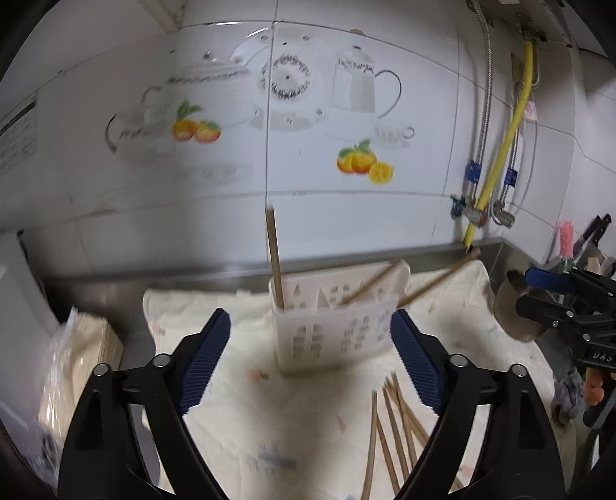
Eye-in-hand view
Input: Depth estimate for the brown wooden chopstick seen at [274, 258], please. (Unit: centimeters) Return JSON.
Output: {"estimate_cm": 21.7}
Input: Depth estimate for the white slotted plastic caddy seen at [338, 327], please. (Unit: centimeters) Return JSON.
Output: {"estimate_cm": 26.9}
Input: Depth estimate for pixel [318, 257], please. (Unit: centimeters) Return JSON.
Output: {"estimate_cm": 39.8}
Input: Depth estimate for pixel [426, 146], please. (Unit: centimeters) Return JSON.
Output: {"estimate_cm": 34.6}
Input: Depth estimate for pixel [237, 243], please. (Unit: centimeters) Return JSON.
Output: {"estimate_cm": 34.6}
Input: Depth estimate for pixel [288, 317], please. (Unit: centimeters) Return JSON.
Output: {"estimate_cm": 24.2}
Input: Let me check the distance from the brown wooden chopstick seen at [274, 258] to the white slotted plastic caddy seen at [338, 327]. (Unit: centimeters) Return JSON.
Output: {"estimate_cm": 11.9}
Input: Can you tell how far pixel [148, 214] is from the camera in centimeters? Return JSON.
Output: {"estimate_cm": 28.2}
